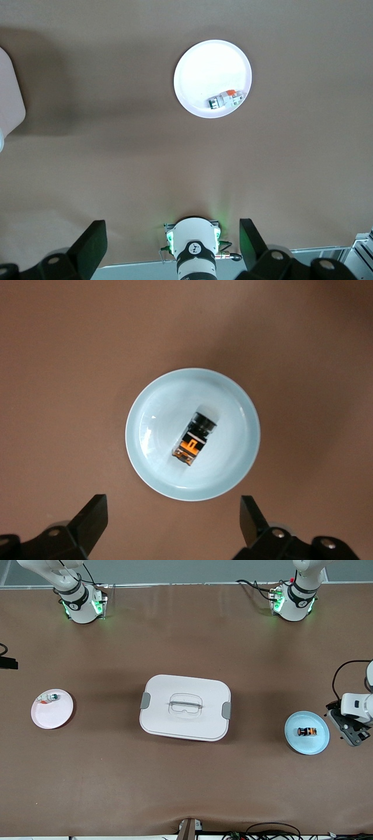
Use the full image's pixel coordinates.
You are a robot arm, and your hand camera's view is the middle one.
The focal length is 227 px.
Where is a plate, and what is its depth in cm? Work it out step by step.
Position in the image: (158, 414)
Endpoints: (125, 435), (259, 435)
Apparent span = 259 - 125 = 134 px
Physical span ≈ 18.6 cm
Depth = focal length × physical span / apparent span = 227 × 18.6 / 134 = 31.5 cm
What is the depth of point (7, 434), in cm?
31.8
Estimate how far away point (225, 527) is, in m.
0.349
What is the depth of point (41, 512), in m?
0.333
